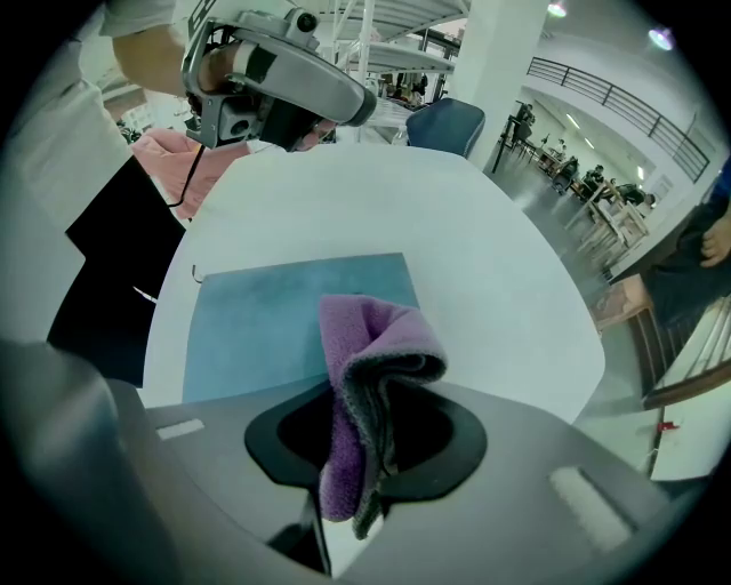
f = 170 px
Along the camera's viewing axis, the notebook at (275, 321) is 141 millimetres out.
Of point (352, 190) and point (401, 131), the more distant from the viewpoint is point (401, 131).
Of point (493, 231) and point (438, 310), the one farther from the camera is point (493, 231).
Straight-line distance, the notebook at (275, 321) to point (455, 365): 163 millimetres.
